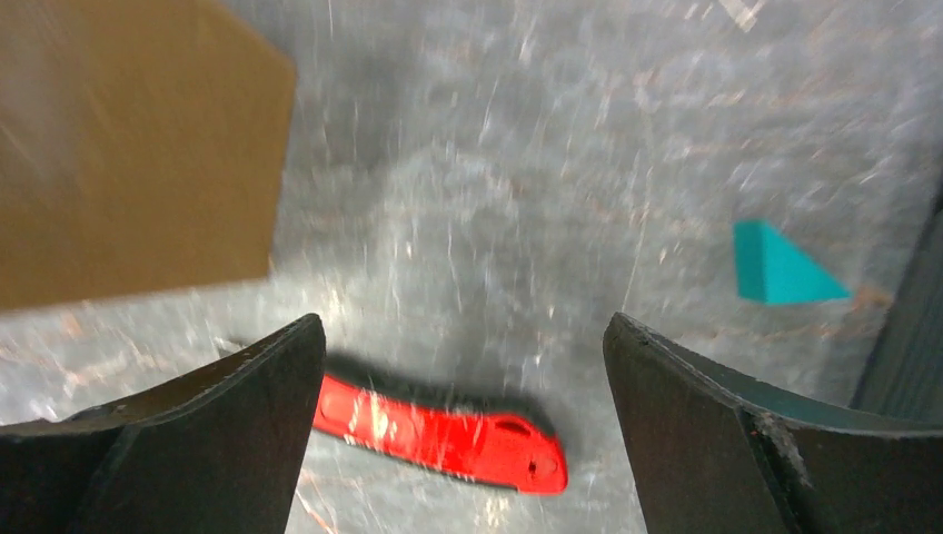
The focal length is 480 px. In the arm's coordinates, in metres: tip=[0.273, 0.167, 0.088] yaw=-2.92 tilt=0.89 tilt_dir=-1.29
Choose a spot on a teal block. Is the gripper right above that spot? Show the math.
Teal block: at (781, 277)
Spot straight below the gripper: (478, 303)
Offset right in the image ~ 0.126 m
Offset up in the image ~ 0.012 m
Image right, in the arm's axes = (cos(yaw), sin(yaw)) = (cos(-2.92), sin(-2.92)) = (-0.976, -0.220)
Image up, in the arm's axes = (-sin(yaw), cos(yaw)) = (0.220, -0.976)
Move = offset right * image right + offset up * image up = 0.126 * (-0.976, -0.220) + 0.012 * (0.220, -0.976) = (-0.120, -0.039) m
Target = tip + move = (0.273, 0.167) + (-0.120, -0.039) = (0.153, 0.128) m
Distance to move = sqrt((-0.120)**2 + (-0.039)**2) = 0.126 m
Lined up (within 0.02 m)? 0.126 >= 0.02, so no
